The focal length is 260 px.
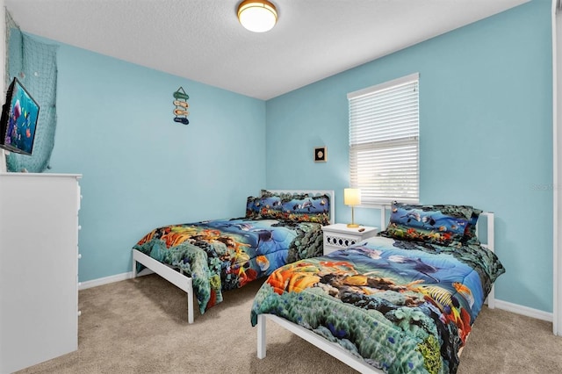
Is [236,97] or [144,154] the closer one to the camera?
[144,154]

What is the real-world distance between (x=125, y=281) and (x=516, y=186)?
418 centimetres

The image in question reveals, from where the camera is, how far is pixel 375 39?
109 inches

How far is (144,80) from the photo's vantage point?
11.1 feet

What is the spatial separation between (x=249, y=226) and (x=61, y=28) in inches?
108

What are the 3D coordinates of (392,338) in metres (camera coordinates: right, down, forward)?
(0.47, 0.64, 1.12)

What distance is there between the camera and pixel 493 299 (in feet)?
7.92

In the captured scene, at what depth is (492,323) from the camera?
2143mm

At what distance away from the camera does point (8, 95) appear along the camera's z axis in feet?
5.44

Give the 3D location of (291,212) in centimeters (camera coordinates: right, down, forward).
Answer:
(15, 35, 366)

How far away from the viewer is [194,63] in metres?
3.32

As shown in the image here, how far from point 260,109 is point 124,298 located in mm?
3493

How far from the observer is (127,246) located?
129 inches

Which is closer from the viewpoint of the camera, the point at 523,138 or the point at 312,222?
the point at 523,138

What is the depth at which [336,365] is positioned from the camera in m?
1.64

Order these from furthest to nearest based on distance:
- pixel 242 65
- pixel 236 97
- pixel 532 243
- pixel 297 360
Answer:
pixel 236 97, pixel 242 65, pixel 532 243, pixel 297 360

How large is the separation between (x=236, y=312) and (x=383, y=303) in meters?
1.56

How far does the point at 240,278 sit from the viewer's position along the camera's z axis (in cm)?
243

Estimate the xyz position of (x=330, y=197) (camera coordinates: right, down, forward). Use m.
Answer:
(0.70, 0.16, 3.74)

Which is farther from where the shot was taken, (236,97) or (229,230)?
(236,97)

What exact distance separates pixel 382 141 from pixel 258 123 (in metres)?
2.29

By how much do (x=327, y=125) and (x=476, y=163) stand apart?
1878 mm

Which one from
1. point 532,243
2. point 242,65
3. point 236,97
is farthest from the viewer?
point 236,97
